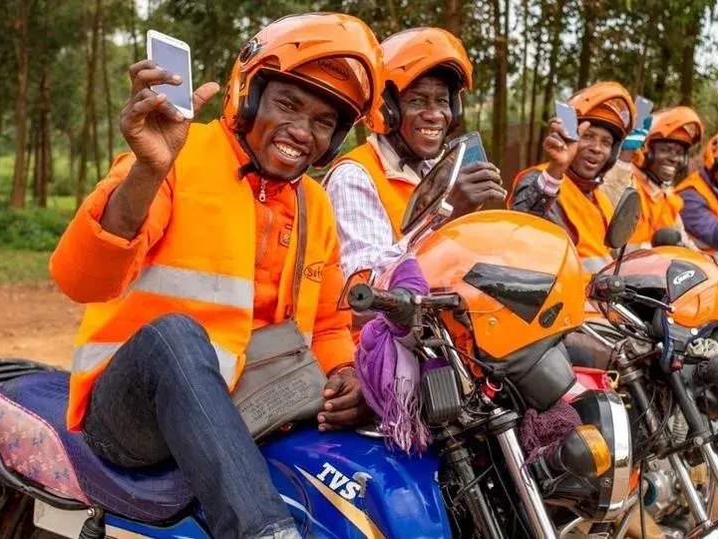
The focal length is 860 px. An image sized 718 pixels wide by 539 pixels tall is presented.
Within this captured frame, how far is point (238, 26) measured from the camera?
1505cm

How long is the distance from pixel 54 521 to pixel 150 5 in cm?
2203

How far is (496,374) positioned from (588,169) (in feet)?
8.77

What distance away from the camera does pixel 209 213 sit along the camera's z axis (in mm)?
2399

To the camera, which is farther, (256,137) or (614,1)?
(614,1)

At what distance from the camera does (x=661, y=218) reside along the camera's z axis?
5.54 meters

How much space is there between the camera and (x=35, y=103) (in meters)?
30.4

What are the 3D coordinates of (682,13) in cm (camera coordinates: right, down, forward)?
(345, -273, 905)

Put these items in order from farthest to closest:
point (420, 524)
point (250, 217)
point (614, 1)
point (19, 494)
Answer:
point (614, 1)
point (19, 494)
point (250, 217)
point (420, 524)

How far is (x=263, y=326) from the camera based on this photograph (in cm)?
256

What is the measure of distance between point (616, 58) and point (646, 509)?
469 inches

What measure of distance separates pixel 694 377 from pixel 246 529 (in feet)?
6.10

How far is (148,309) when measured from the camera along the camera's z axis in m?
2.38

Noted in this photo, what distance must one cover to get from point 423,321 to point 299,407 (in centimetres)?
54

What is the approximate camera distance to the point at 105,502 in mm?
2453

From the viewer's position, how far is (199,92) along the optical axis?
226 centimetres

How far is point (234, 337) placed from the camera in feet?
7.87

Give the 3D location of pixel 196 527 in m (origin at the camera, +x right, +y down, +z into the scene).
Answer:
(-0.43, 0.69, 2.32)

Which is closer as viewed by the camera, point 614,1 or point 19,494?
point 19,494

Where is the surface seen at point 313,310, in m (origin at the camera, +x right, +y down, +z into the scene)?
(-0.14, 0.13, 2.69)

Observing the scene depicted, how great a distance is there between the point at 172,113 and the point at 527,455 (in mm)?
1180

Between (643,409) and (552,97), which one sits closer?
(643,409)

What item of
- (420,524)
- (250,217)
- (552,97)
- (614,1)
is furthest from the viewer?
(552,97)
